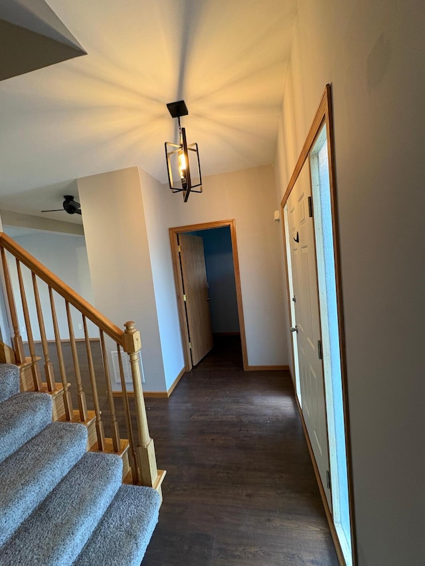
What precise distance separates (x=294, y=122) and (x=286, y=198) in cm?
69

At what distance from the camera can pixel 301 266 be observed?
1708 mm

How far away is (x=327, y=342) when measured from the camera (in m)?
1.28

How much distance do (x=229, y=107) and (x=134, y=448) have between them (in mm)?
2508

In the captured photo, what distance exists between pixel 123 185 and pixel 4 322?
1.77m

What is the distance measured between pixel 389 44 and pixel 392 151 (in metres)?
0.20

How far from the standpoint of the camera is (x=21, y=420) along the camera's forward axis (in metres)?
1.36

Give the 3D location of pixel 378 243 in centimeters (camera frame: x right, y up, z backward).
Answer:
(41, 10, -60)

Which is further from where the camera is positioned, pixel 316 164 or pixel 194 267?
pixel 194 267

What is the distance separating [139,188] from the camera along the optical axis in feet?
8.88

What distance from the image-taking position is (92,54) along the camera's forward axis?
1.25 metres

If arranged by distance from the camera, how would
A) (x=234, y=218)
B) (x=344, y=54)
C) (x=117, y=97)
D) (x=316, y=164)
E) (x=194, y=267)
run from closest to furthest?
(x=344, y=54), (x=316, y=164), (x=117, y=97), (x=234, y=218), (x=194, y=267)

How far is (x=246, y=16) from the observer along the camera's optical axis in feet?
3.72

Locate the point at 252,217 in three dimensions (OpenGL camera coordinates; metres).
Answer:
(0.51, 0.85, -3.14)

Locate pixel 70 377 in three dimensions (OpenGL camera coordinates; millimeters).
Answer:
(-2130, -1427, -3637)

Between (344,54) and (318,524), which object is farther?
(318,524)

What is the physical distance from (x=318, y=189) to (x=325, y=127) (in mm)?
334

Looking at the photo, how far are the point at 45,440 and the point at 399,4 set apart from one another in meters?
2.11

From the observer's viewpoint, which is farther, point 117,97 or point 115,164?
point 115,164

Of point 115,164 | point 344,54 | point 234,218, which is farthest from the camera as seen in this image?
point 234,218

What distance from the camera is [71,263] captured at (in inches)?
215

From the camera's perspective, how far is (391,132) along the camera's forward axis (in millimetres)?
504

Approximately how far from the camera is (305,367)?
1.83 m
